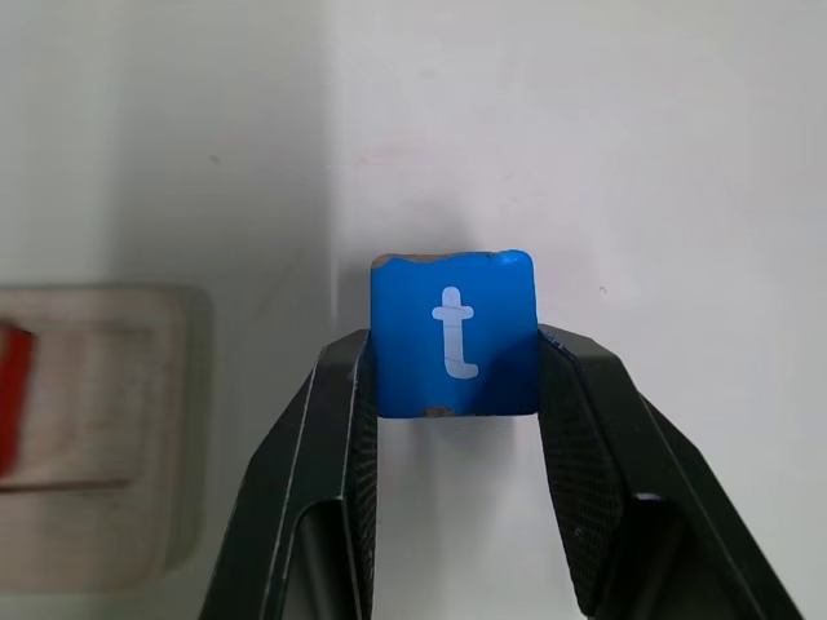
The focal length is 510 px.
Can the hand, opened 2 cm, get around the blue tile seen at 452,333? No
Depth estimate for the blue tile seen at 452,333, please. Looks like 9.6 cm.
